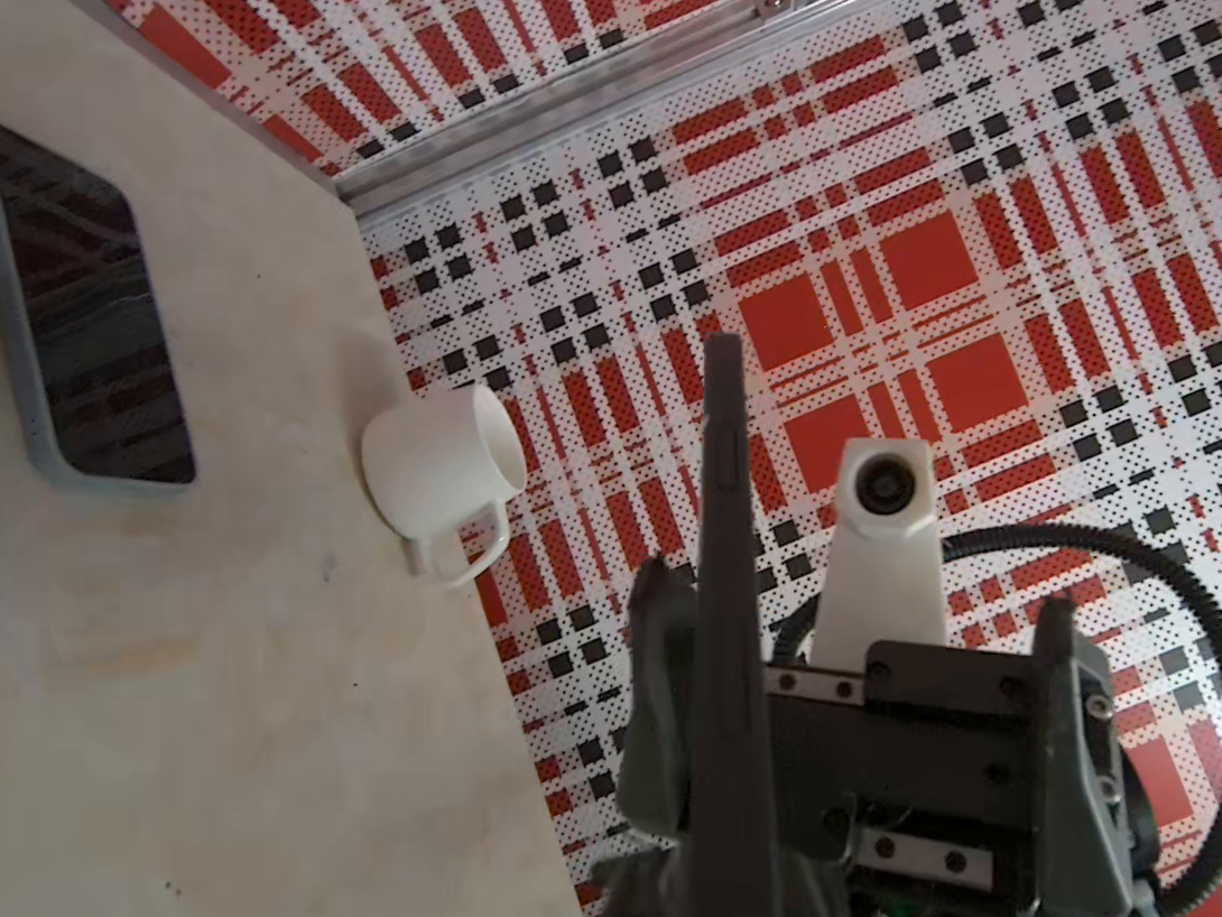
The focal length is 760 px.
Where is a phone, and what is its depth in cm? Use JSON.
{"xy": [56, 220], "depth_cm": 32.2}
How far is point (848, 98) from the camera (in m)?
0.707
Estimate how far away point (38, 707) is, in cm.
25.5
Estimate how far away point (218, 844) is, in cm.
30.5
